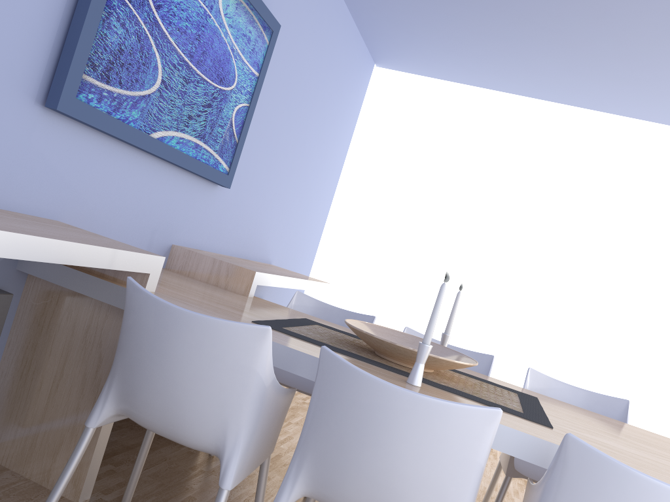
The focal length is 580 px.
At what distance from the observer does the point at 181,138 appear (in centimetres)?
251

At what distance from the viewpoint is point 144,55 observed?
7.04 feet

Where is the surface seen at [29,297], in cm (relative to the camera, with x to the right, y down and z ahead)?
(-106, 16, 200)

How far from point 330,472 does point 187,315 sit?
51 centimetres

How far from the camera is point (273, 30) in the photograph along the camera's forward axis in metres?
2.99

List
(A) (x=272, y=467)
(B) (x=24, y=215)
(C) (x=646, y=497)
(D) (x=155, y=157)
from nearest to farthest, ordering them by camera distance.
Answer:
(C) (x=646, y=497) < (B) (x=24, y=215) < (D) (x=155, y=157) < (A) (x=272, y=467)

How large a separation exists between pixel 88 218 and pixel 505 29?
2769 mm

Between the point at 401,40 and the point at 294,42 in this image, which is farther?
the point at 401,40

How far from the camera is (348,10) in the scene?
4.04m

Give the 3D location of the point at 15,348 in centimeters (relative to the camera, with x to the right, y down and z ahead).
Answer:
(-110, 33, 200)

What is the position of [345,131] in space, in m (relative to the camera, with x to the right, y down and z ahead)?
(0.09, -0.97, 4.72)

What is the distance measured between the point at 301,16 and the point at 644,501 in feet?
9.99

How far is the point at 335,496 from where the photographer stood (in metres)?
1.38

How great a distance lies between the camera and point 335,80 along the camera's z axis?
4185 mm

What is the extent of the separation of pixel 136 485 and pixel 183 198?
1345 mm

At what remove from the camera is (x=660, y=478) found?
4.70 feet

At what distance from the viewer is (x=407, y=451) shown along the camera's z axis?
1289 millimetres

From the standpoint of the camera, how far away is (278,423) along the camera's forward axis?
1.70m

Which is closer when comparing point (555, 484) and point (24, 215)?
point (555, 484)

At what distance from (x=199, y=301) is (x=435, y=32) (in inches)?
111

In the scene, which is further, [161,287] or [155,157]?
[155,157]

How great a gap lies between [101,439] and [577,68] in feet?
11.8

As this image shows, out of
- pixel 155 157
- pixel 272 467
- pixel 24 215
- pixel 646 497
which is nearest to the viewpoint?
pixel 646 497
